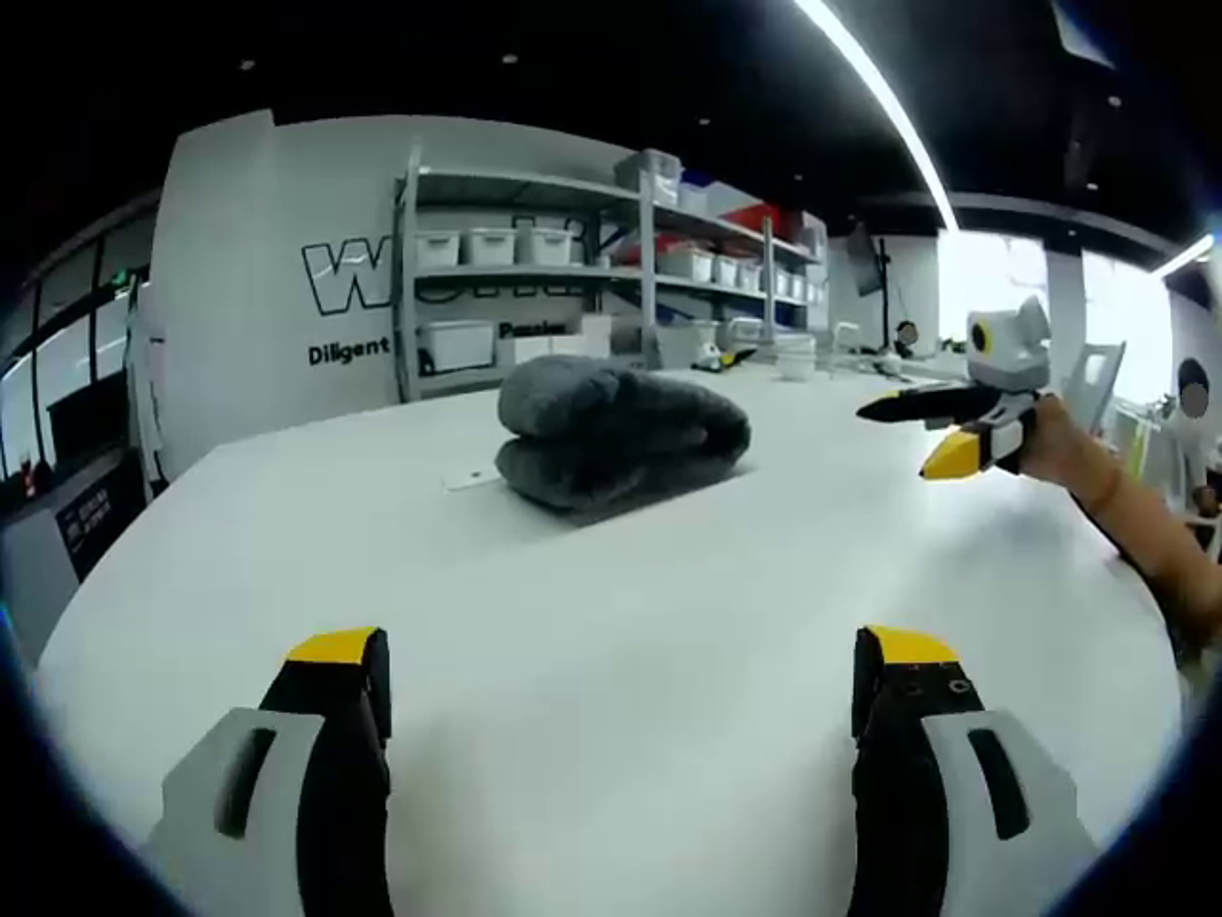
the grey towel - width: 0.091 metres
